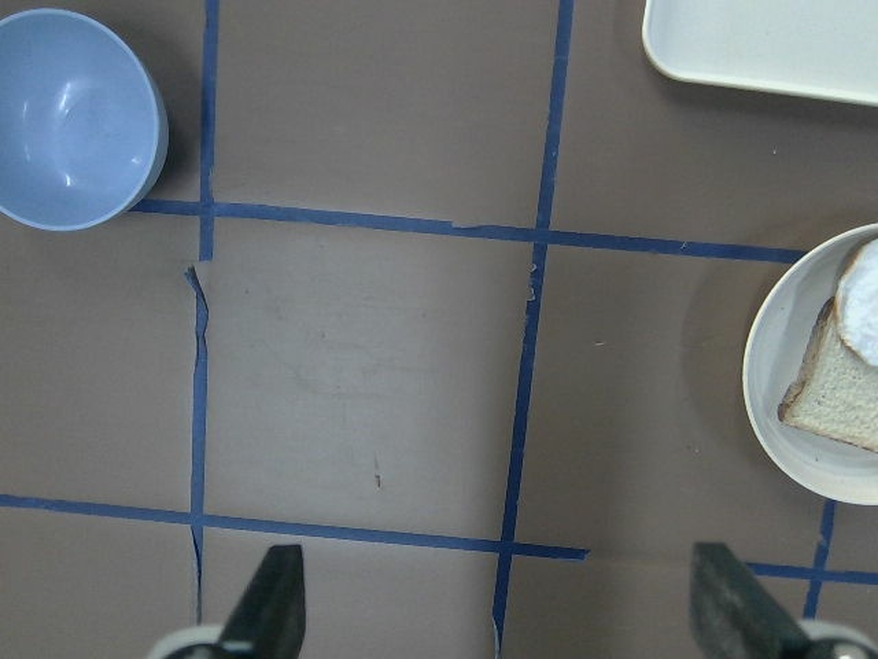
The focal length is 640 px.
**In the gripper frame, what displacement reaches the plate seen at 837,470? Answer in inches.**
10.8 inches to the right, 3.1 inches down, 11.8 inches forward.

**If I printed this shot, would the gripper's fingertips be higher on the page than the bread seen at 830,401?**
No.

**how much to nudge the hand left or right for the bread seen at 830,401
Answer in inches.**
10.2 inches to the right.

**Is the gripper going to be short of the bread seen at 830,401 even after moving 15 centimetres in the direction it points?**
Yes.

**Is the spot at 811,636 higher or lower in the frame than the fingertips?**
Lower.

